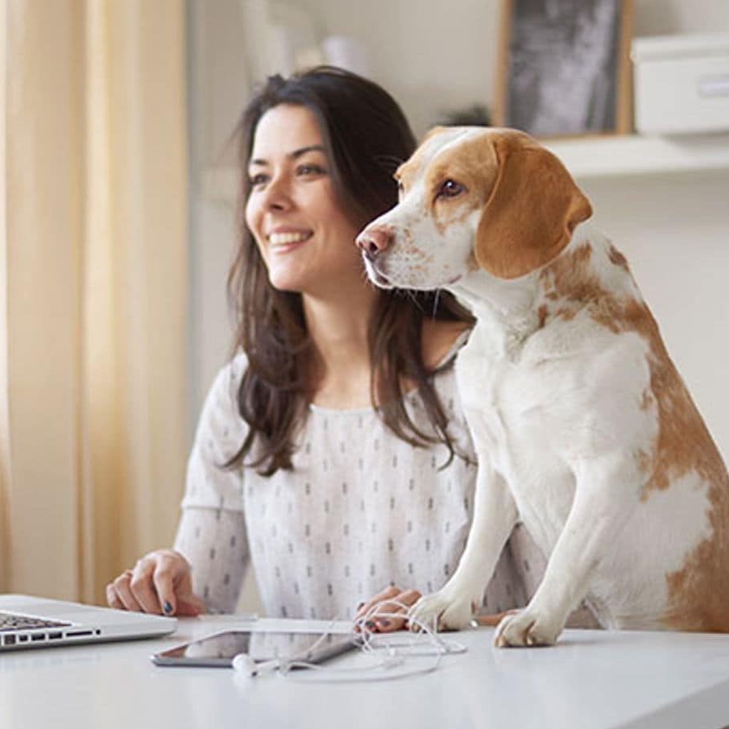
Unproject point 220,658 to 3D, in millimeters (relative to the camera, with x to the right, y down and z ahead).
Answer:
(-103, 211, 1018)

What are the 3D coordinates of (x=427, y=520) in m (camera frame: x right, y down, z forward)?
(0.08, 0.19, 1.72)

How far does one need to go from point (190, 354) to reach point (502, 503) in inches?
66.3

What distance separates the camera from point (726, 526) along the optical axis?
1180 millimetres

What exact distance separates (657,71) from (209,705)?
1740mm

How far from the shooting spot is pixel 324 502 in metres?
1.76

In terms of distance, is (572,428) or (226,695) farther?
(572,428)

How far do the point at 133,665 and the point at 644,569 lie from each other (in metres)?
0.42

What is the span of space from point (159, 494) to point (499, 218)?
1.53 m

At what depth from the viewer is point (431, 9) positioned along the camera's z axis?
273 cm

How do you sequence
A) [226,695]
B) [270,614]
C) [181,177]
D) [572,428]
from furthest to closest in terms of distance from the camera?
[181,177] → [270,614] → [572,428] → [226,695]

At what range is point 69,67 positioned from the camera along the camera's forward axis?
228 centimetres

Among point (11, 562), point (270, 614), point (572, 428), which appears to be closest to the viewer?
point (572, 428)

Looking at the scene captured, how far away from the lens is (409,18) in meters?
2.74

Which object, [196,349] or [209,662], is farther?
[196,349]

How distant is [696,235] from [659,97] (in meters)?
0.30

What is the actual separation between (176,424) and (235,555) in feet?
2.47

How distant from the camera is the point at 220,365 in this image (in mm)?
2807

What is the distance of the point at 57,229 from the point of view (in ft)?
7.34

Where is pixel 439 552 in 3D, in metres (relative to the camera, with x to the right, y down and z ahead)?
(0.09, 0.22, 1.71)

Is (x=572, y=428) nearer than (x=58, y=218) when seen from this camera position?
Yes

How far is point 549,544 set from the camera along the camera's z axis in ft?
3.85

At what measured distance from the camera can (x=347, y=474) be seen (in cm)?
176
